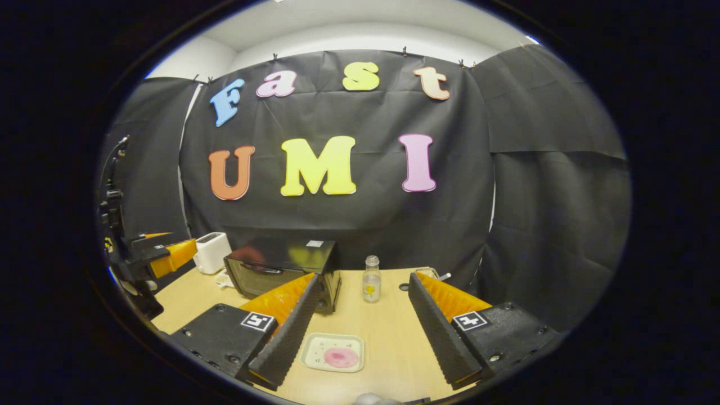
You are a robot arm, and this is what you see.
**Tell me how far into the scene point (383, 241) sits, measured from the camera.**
about 79.8 cm

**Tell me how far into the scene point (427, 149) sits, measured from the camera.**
about 73.9 cm

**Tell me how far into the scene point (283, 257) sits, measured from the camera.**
about 46.2 cm

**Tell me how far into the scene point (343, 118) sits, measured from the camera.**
about 73.8 cm

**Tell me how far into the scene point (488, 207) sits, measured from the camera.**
about 75.1 cm

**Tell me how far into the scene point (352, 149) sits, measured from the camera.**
about 76.0 cm

